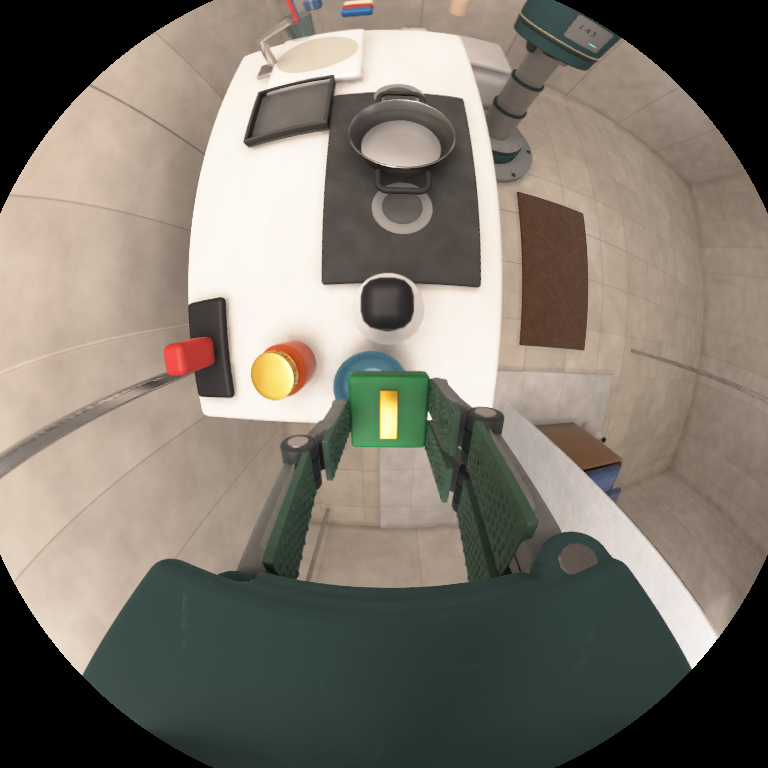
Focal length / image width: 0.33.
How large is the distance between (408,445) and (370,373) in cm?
6.4

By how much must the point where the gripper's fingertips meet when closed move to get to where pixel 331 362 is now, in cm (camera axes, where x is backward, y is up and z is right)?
(-21.6, 6.4, -8.6)

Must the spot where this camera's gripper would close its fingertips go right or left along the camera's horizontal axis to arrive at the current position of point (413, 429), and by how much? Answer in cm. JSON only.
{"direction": "right", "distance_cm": 1.9}

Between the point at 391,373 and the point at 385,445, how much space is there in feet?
0.19

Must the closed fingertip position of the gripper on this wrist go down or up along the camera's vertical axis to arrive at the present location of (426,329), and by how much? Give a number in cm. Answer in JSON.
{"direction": "up", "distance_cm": 11.3}

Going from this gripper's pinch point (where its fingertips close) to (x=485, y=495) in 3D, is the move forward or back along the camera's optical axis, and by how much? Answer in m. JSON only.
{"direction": "back", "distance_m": 0.090}

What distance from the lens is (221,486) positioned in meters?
0.74

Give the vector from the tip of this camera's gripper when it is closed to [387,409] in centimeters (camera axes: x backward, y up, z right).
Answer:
(-1.2, 1.2, -0.1)

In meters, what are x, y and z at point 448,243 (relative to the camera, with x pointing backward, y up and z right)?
(-0.324, 0.206, 0.094)

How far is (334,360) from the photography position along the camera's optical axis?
1.275 feet

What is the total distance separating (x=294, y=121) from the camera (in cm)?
25.6

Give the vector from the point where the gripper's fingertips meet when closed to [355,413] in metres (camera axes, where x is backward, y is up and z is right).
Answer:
(-0.016, 0.008, -0.025)

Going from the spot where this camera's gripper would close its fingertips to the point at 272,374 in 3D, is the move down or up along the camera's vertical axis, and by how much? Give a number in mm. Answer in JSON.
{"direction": "up", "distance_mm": 43}

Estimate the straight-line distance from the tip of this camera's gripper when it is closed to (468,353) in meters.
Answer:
0.26

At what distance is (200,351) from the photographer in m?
0.33

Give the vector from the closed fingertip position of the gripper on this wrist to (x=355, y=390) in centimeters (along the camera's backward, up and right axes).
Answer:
(-1.1, 2.6, -2.4)

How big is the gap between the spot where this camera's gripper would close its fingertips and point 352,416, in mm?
33

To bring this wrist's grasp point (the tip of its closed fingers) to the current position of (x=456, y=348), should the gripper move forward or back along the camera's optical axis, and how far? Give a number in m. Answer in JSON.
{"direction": "forward", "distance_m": 0.206}

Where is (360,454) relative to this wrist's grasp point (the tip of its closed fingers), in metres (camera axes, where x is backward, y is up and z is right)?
(-1.240, -0.374, -0.139)

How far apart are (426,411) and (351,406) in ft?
0.18
